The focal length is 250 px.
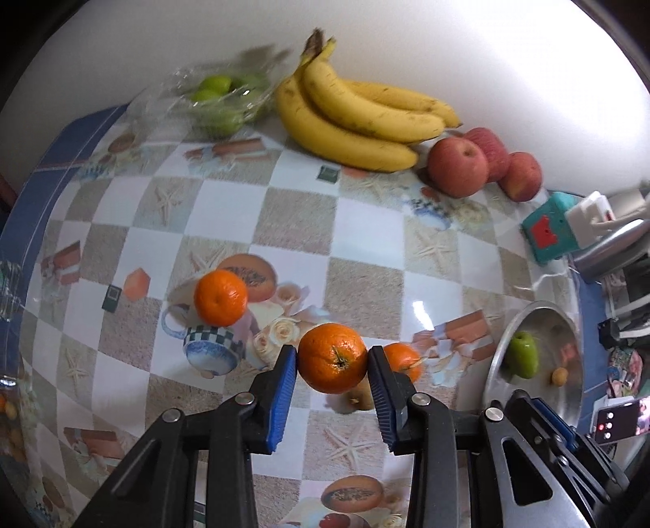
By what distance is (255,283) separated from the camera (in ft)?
0.63

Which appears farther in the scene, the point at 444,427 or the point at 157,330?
the point at 157,330

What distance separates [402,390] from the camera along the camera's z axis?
0.08m

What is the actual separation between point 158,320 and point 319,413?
0.493 feet

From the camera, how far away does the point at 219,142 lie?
0.23 m

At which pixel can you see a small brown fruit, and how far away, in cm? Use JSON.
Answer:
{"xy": [360, 398], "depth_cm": 16.0}

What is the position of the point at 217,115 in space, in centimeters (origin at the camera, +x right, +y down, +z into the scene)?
(-11.8, -18.1, 19.9)

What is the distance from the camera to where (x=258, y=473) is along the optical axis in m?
0.15

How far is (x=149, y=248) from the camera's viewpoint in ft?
0.60

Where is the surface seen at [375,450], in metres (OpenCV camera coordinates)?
(0.038, 0.133, 0.168)

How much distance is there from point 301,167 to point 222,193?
84 millimetres

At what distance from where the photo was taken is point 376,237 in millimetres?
221

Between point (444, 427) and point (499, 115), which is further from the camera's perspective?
point (499, 115)

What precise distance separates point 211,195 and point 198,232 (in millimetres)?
40

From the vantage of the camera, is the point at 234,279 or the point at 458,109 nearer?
the point at 234,279

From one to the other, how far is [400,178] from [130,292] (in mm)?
299

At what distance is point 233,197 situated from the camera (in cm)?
21.1

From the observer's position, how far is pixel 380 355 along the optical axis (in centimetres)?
10.7
